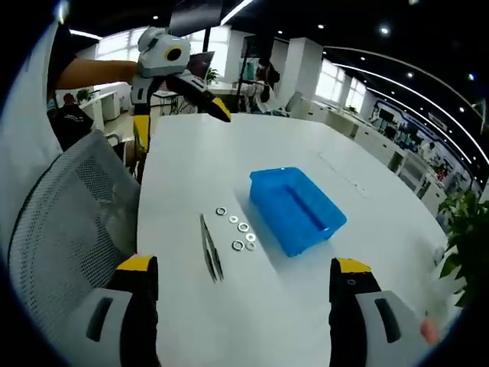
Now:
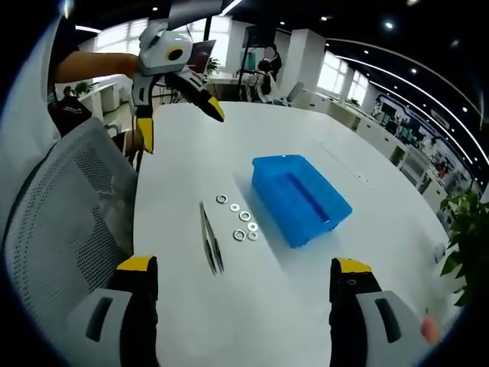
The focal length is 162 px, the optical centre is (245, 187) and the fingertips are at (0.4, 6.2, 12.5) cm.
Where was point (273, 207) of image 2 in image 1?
[270, 218]
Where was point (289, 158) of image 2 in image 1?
[286, 171]
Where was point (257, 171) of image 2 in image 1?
[254, 184]
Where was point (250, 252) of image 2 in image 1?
[248, 261]
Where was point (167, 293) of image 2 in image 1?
[168, 298]
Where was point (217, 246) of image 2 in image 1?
[217, 255]
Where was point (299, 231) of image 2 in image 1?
[295, 240]
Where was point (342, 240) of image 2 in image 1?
[337, 248]
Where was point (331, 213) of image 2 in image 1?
[326, 223]
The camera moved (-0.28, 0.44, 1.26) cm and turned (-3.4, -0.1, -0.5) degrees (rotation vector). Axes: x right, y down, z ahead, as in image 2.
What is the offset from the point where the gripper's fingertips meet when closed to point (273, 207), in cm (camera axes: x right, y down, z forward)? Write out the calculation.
In image 1: (270, 218)
Lens distortion: small
Corrected for the turn = (270, 218) rotated by (3.4, 0.1, 0.5) degrees = (270, 208)
Disparity in x = 270 - 273 = -3 px, too small to triangulate
Depth by eye ≈ 25.7 cm
Right of the camera = (x - centre x) · depth / focal length = (273 - 245) · 25.7 / 162 = 4.4 cm
Down from the camera = (y - centre y) · depth / focal length = (207 - 187) · 25.7 / 162 = 3.2 cm
Offset = (right, down, depth) - fingertips = (4.4, 3.2, 25.7) - (0.4, 6.2, 12.5) = (4.0, -3.0, 13.2) cm
Would closing now pinch that exact spot? no
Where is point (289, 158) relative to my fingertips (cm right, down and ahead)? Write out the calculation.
In image 1: (286, 171)
Lens distortion: small
Corrected for the turn = (286, 171) rotated by (3.4, 0.1, 0.5) degrees = (287, 162)
Disparity in y = 162 - 158 = 4 px, too small to triangulate
Depth by eye ≈ 32.6 cm
Right of the camera ≈ 9.2 cm
Down from the camera ≈ -5.9 cm
Offset = (right, down, depth) - fingertips = (9.2, -5.9, 32.6) - (0.4, 6.2, 12.5) = (8.8, -12.1, 20.1) cm
Would closing now pinch that exact spot? no
